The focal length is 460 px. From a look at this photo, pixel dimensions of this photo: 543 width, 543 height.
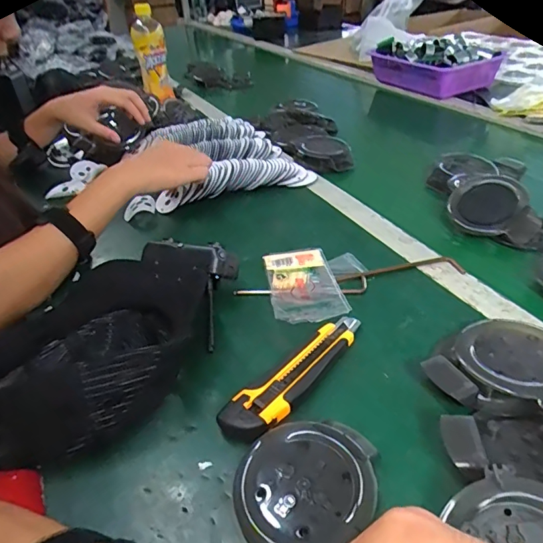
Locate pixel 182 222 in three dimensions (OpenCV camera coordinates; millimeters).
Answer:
(-121, -68, 622)

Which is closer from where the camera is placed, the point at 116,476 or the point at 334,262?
the point at 116,476

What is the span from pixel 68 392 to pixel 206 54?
2.27 meters

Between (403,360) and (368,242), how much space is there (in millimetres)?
189

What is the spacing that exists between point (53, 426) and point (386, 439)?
24.5 cm

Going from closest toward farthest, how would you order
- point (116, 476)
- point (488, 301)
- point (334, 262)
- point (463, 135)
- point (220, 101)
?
point (116, 476) < point (488, 301) < point (334, 262) < point (463, 135) < point (220, 101)

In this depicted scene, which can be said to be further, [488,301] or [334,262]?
[334,262]

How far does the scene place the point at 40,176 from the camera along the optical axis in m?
0.80

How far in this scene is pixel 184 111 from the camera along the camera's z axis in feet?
2.93

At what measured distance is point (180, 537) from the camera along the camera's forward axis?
29.0cm

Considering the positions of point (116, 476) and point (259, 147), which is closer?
point (116, 476)

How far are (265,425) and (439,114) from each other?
0.92 meters

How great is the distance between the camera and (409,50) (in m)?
1.02

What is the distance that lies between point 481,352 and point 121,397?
28.5 centimetres

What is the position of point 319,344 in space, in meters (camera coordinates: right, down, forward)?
(0.043, 0.064, 0.403)

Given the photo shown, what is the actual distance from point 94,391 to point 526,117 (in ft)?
2.78

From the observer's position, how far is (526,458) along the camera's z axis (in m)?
0.31

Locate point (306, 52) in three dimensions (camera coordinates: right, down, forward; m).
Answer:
(0.110, -0.687, 1.432)

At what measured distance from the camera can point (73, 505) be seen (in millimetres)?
314

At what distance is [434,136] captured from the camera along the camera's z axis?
3.487 feet

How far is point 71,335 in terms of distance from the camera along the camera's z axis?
406 millimetres

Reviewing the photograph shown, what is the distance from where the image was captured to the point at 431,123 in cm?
105.4

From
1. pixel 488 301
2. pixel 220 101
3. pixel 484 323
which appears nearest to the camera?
pixel 484 323
